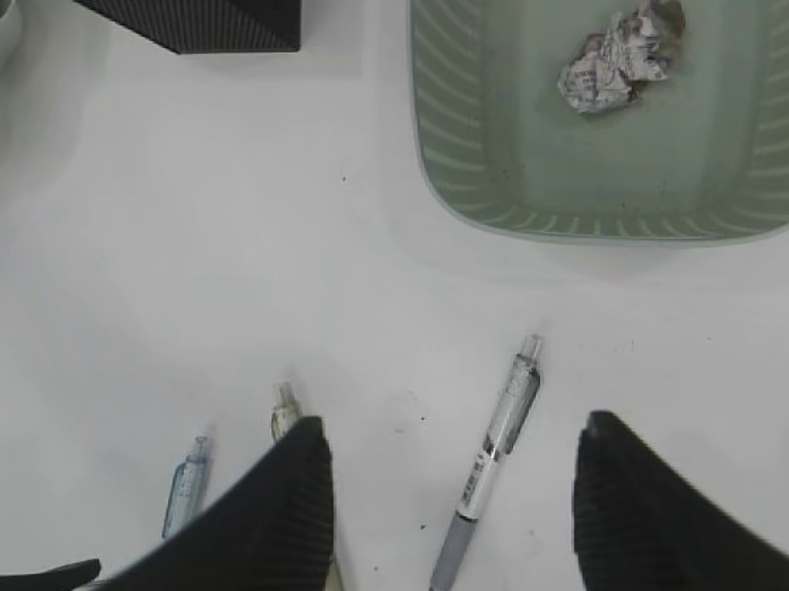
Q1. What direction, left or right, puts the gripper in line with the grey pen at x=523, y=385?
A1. Relative to the gripper, the grey pen at x=523, y=385 is on the right.

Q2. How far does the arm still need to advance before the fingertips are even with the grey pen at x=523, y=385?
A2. Along where the gripper points, the separation between its tips and the grey pen at x=523, y=385 is 184 millimeters.

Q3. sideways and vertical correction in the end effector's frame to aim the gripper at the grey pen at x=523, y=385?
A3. The sideways and vertical offset from the gripper's axis to the grey pen at x=523, y=385 is 39 millimeters right and 108 millimeters down.

